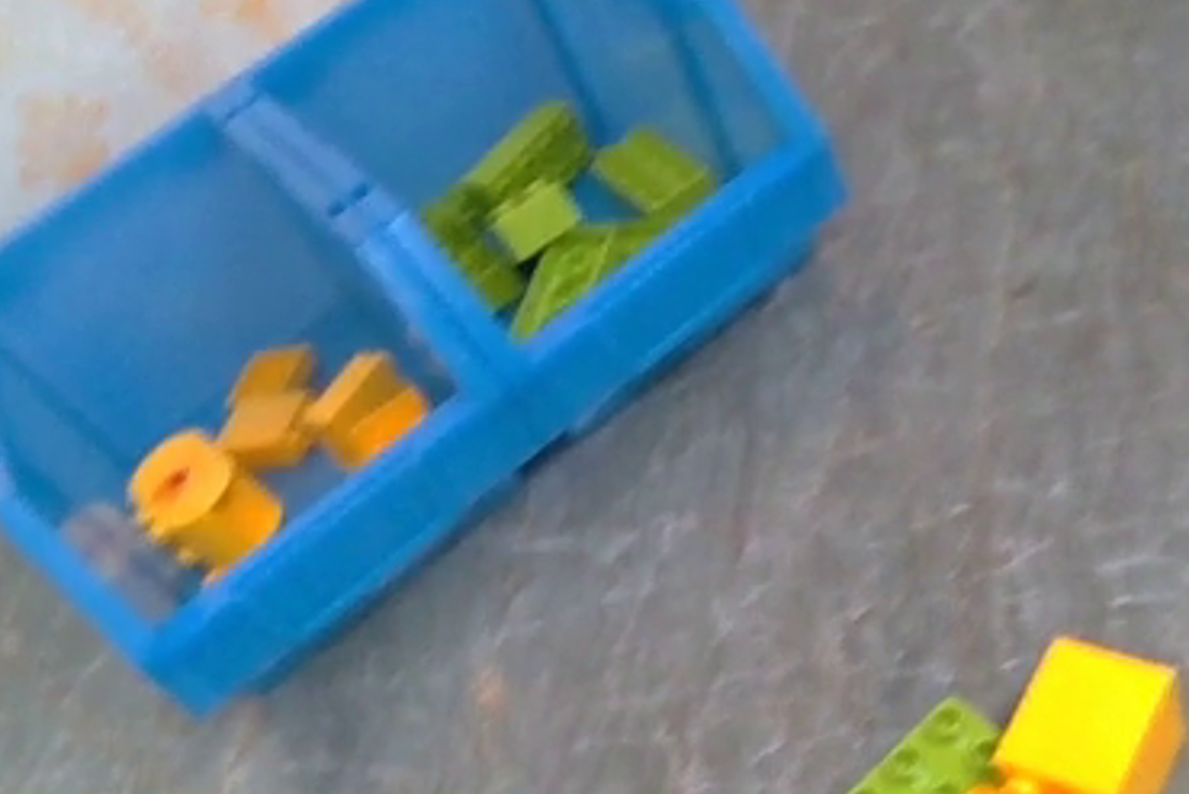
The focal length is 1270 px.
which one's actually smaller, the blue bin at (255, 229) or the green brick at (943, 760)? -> the green brick
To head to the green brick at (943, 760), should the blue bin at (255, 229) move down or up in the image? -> down
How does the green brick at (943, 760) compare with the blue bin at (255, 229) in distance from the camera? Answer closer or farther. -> closer
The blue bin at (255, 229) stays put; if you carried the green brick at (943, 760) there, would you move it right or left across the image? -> left
